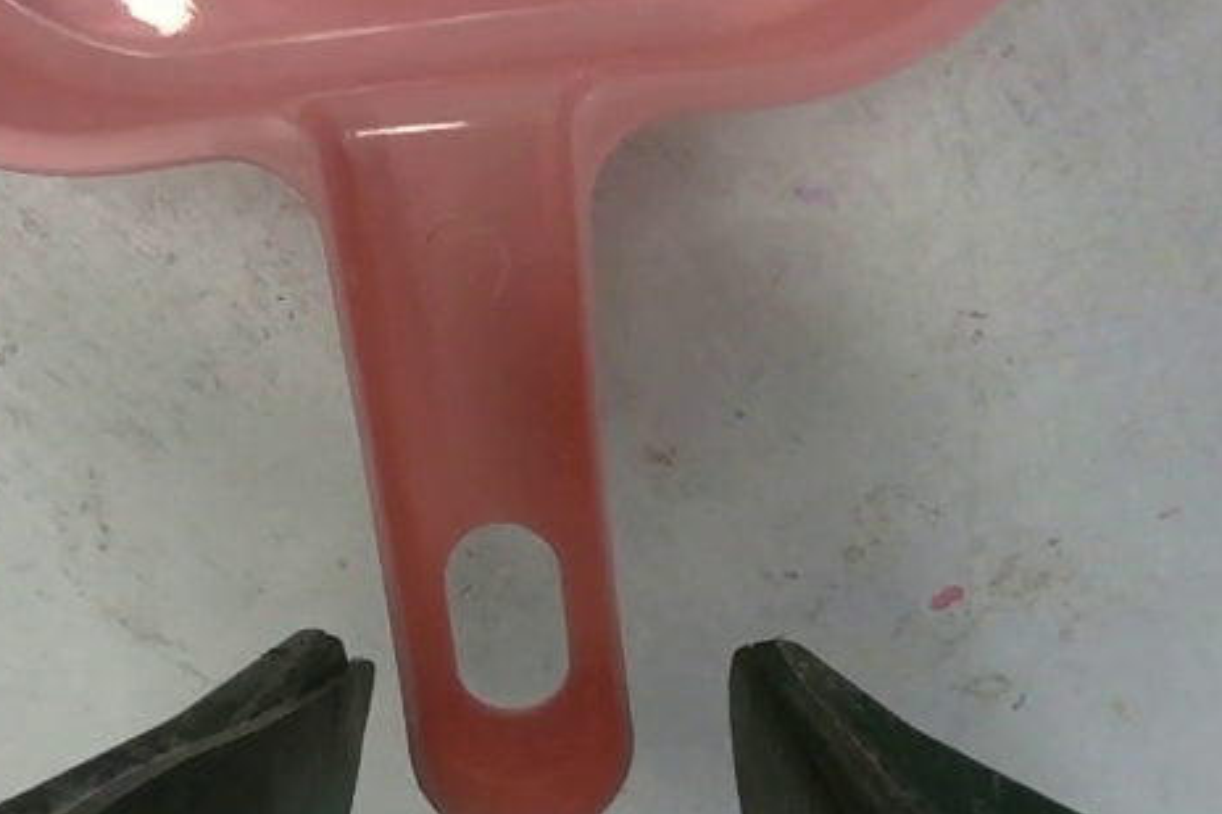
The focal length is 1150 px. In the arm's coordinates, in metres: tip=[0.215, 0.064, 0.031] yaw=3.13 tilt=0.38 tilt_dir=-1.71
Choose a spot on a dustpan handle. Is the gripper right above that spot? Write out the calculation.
Dustpan handle: at (454, 204)
Where the gripper would land: (542, 660)
Gap right in the picture: about -0.009 m
Gap up in the picture: about 0.061 m
Picture right, in the arm's axes = (cos(yaw), sin(yaw)) = (cos(3.13), sin(3.13)) = (-1.000, 0.012)
Picture up, in the arm's axes = (-sin(yaw), cos(yaw)) = (-0.012, -1.000)
Move = gap right * picture right + gap up * picture up = -0.009 * (-1.000, 0.012) + 0.061 * (-0.012, -1.000) = (0.008, -0.061) m
Target = tip + move = (0.215, 0.064) + (0.008, -0.061) = (0.223, 0.003) m
Distance to move = sqrt(0.008^2 + (-0.061)^2) = 0.062 m
Lined up (within 0.02 m)? 0.062 >= 0.02, so no
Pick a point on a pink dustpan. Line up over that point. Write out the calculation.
Pink dustpan: at (414, 46)
Where the gripper would land: (542, 660)
Gap right in the picture: about -0.013 m
Gap up in the picture: about 0.072 m
Picture right, in the arm's axes = (cos(yaw), sin(yaw)) = (cos(3.13), sin(3.13)) = (-1.000, 0.012)
Picture up, in the arm's axes = (-sin(yaw), cos(yaw)) = (-0.012, -1.000)
Move = gap right * picture right + gap up * picture up = -0.013 * (-1.000, 0.012) + 0.072 * (-0.012, -1.000) = (0.012, -0.072) m
Target = tip + move = (0.215, 0.064) + (0.012, -0.072) = (0.227, -0.008) m
Distance to move = sqrt(0.012^2 + (-0.072)^2) = 0.073 m
Already lined up (within 0.02 m)? 0.073 >= 0.02, so no
